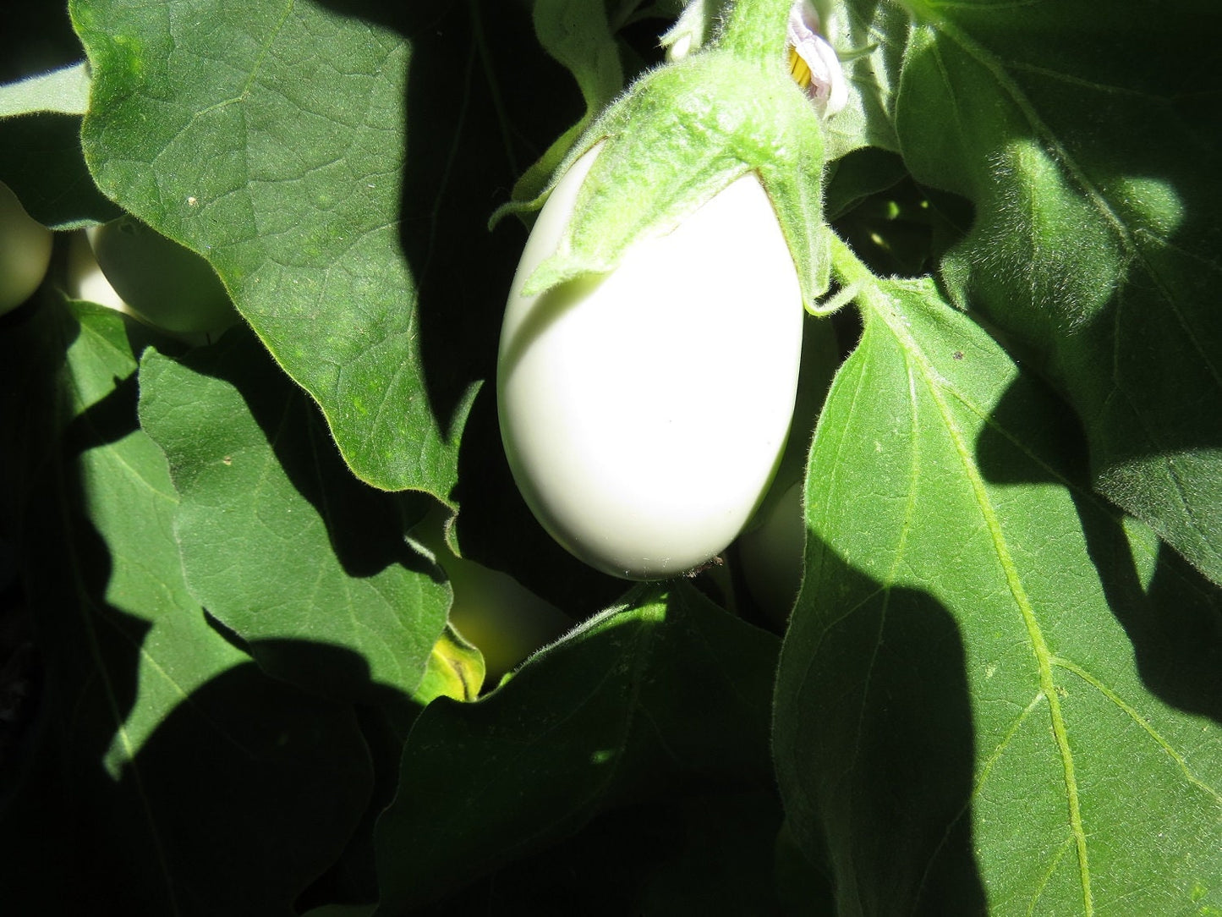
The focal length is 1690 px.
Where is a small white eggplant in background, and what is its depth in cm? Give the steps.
Location: (651, 386)
Edges: (600, 568), (736, 180)
Apparent span = sqrt((736 - 600)^2 + (568 - 180)^2) = 411 px
True span: about 6.6 cm
Distance from the camera = focal length * true span / apparent span = 1690 * 6.6 / 411 = 27.1 cm
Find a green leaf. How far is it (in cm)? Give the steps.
Location: (287, 529)
Edges: (156, 352), (401, 694)
Apparent span = sqrt((401 - 156)^2 + (694 - 352)^2) = 421 px
True span: about 9.2 cm
Distance from the camera = focal length * true span / apparent span = 1690 * 9.2 / 421 = 36.9 cm
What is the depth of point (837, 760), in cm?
30.9
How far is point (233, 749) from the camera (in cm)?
40.6
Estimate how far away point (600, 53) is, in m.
0.297
